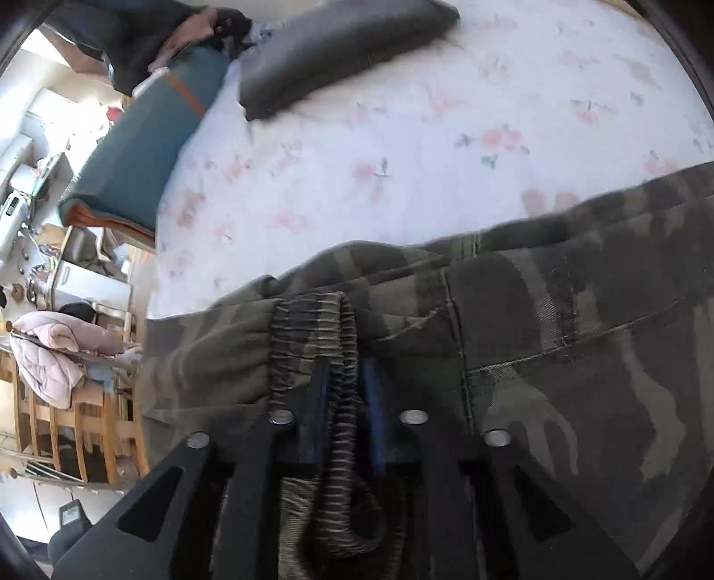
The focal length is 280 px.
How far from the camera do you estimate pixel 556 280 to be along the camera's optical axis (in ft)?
0.299

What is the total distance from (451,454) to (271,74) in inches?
14.20

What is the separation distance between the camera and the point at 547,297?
9.2 cm

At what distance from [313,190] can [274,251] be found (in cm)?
6.2

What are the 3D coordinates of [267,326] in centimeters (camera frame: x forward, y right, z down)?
(14.5, -4.3, 1.6)

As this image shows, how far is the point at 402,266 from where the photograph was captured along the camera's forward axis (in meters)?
0.136

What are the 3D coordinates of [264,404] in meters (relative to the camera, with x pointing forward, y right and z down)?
(0.141, -0.046, 0.060)

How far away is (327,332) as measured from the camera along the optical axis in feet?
0.432

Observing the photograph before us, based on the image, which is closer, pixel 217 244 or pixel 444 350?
pixel 444 350

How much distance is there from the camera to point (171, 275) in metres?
0.327

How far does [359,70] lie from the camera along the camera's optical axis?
23.1 cm

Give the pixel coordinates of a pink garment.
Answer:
(49, 353)

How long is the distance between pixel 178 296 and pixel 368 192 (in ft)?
0.862

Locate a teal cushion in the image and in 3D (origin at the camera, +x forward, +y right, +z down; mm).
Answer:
[147,147], at (362, -375, -281)

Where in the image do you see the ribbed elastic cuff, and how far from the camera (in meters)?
(313,330), 0.135 meters

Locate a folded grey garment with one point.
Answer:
(339, 45)

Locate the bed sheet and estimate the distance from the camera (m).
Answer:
(402,156), 0.183 m

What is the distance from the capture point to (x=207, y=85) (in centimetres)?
56.8

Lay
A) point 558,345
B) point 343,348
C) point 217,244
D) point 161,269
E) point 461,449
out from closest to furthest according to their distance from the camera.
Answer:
point 461,449, point 558,345, point 343,348, point 217,244, point 161,269

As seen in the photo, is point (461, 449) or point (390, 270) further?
point (390, 270)

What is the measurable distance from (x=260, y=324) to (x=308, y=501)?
0.311ft

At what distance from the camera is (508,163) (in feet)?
0.453

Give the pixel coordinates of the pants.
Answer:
(580, 357)
